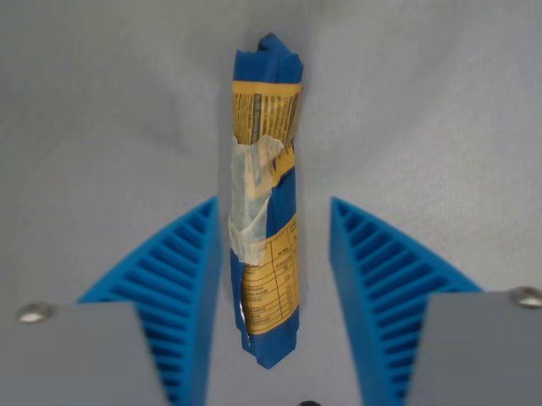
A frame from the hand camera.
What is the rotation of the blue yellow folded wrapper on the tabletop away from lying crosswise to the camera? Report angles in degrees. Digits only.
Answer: 89
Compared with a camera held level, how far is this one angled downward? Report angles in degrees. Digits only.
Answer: 68
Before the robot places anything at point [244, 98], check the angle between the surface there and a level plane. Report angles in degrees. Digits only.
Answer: 53
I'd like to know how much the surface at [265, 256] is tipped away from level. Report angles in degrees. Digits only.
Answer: 35
